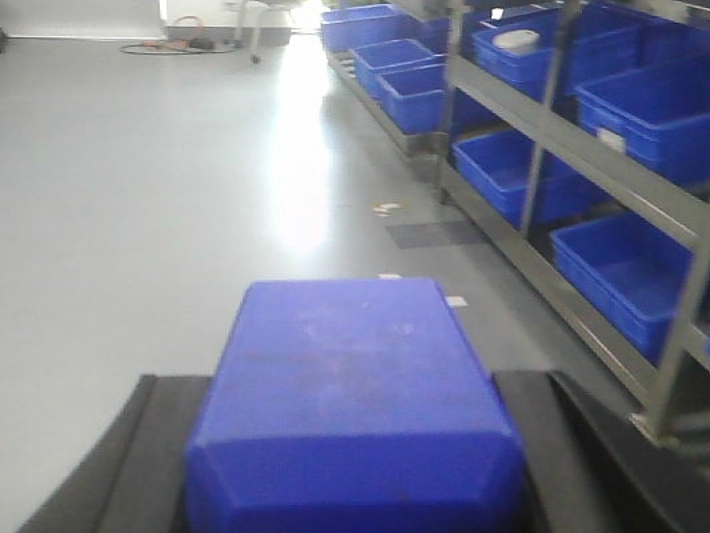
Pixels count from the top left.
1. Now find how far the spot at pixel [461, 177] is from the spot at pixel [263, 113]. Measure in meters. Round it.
1.45m or so.
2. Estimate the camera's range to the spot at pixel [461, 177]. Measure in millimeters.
Close to 2338mm.
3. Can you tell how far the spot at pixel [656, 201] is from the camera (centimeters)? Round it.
It's roughly 140cm from the lens.
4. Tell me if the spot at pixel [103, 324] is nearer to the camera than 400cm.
Yes
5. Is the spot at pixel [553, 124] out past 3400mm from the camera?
No
